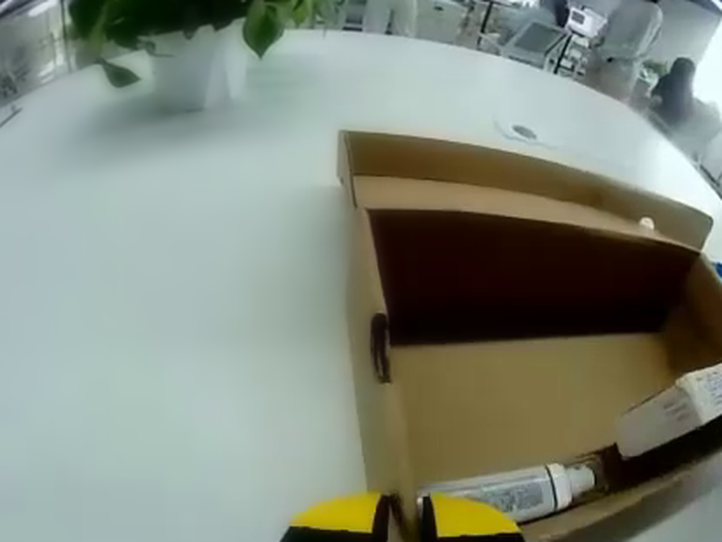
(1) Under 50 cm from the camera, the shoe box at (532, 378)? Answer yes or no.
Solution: yes
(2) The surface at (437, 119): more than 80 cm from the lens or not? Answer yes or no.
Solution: no
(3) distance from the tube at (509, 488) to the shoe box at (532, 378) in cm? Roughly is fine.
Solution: 9 cm
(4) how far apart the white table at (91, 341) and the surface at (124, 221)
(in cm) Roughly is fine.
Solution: 13 cm
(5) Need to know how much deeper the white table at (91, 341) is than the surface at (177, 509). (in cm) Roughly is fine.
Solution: 6 cm
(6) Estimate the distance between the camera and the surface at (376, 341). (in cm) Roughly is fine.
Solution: 13 cm
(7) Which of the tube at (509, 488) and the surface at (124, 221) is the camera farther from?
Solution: the surface at (124, 221)
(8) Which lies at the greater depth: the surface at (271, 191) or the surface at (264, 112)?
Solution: the surface at (264, 112)
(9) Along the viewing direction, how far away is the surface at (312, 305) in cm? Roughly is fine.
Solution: 25 cm
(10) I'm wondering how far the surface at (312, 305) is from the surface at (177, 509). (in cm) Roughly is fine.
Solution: 16 cm
